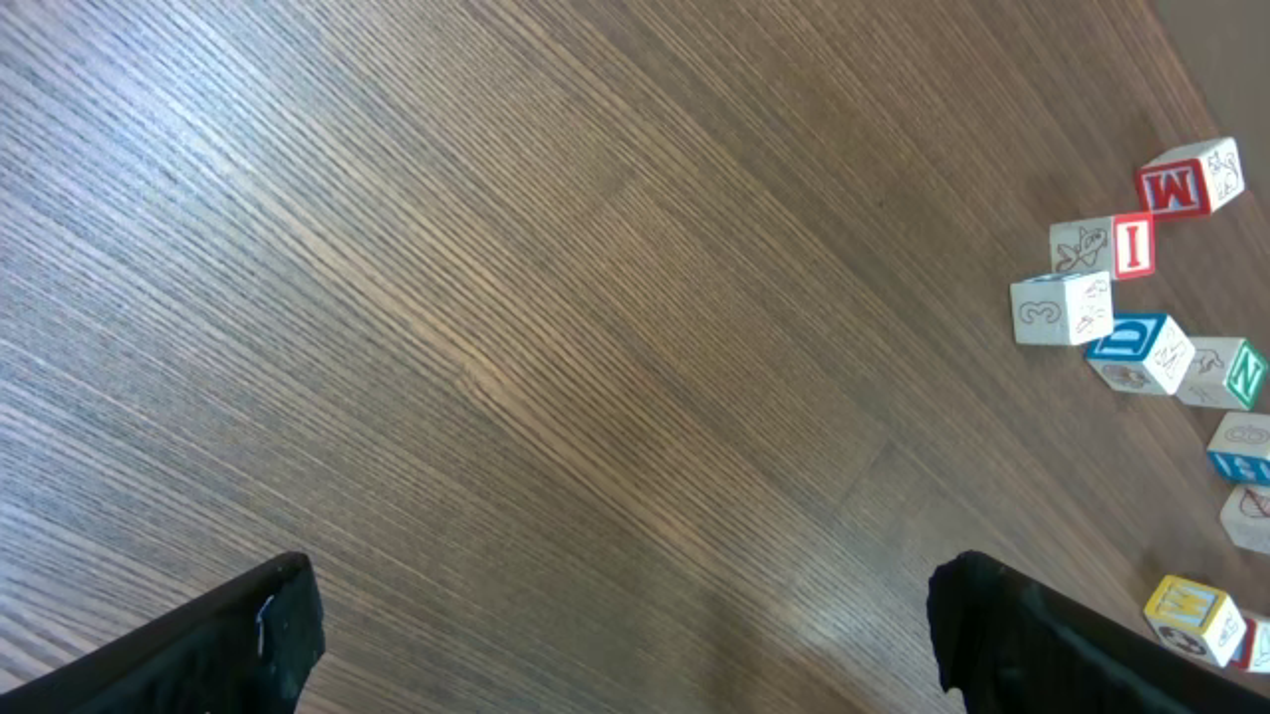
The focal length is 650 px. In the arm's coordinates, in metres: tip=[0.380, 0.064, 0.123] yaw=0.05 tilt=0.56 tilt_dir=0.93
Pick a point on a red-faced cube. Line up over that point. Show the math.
Red-faced cube: pixel (1193, 177)
Spot straight below the gripper: (487, 442)
Gap right in the picture: about 0.346 m
Gap up in the picture: about 0.120 m
Picture right, in the arm's axes = (cos(yaw), sin(yaw)) = (cos(0.05), sin(0.05)) = (0.999, 0.050)
Picture up, in the arm's axes = (-sin(yaw), cos(yaw)) = (-0.050, 0.999)
Move = gap right * picture right + gap up * picture up = 0.346 * (0.999, 0.050) + 0.120 * (-0.050, 0.999) = (0.340, 0.137) m
Goal = tip + move = (0.380, 0.064) + (0.340, 0.137) = (0.720, 0.201) m
Length of the move = sqrt(0.340^2 + 0.137^2) = 0.367 m
Already lined up (within 0.02 m)? 0.367 >= 0.02, so no
